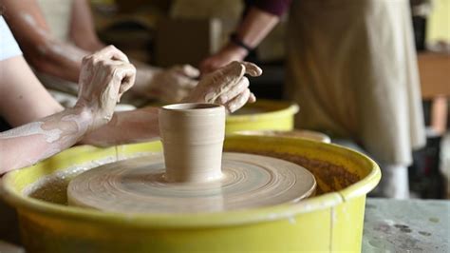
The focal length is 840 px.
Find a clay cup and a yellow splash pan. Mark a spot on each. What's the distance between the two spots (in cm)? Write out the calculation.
Clay cup: at (193, 141), depth: about 106.7 cm
Yellow splash pan: at (263, 116), depth: about 155.5 cm
Offset in the image plane: about 11.8 cm
Depth offset = 155.5 - 106.7 = 48.8 cm
Straight-line distance = sqrt(offset in the image plane^2 + depth offset^2) = sqrt(11.8^2 + 48.8^2) = 50.2 cm
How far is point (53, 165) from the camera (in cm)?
115.5
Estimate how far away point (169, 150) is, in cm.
108.8
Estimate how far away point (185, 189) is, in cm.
106.0
